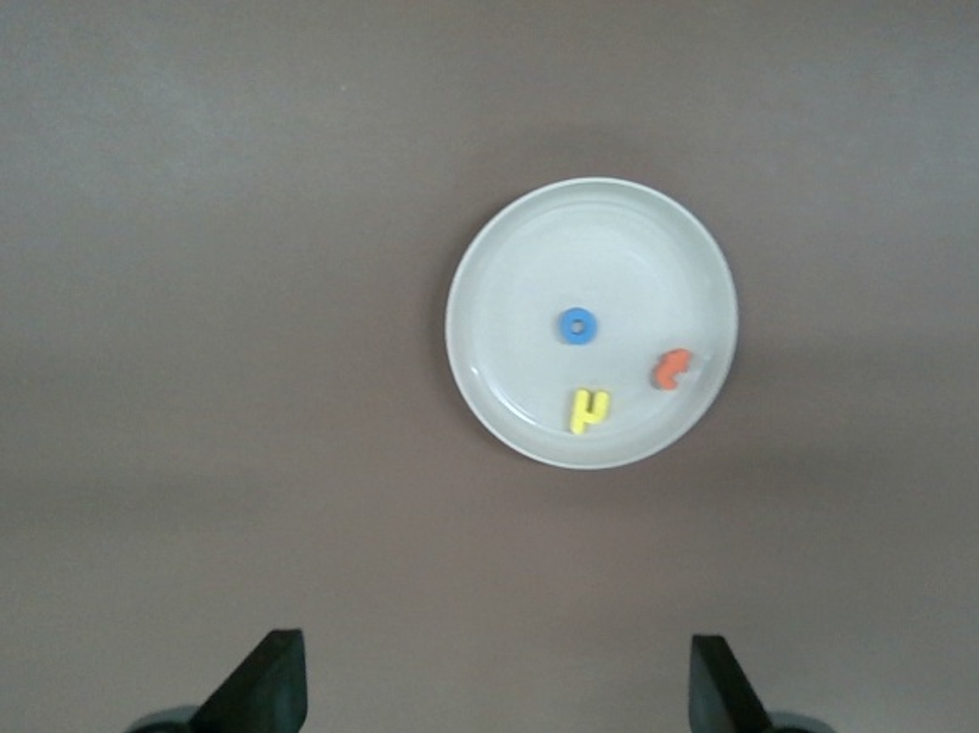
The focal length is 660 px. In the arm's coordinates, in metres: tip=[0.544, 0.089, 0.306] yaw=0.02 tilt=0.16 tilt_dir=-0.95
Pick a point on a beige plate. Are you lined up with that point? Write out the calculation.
Beige plate: pixel (560, 238)
Where the gripper would land: (487, 388)
Error right in the image ≈ 0.052 m
Error up in the image ≈ 0.101 m
Image right, in the arm's axes = (cos(yaw), sin(yaw)) = (cos(0.02), sin(0.02)) = (1.000, 0.020)
Image up, in the arm's axes = (-sin(yaw), cos(yaw)) = (-0.020, 1.000)
Move = error right * image right + error up * image up = 0.052 * (1.000, 0.020) + 0.101 * (-0.020, 1.000) = (0.050, 0.102) m
Goal = tip + move = (0.544, 0.089) + (0.050, 0.102) = (0.594, 0.191) m
Distance to move = sqrt(0.050^2 + 0.102^2) = 0.114 m
Lined up (within 0.02 m)? 0.114 >= 0.02, so no
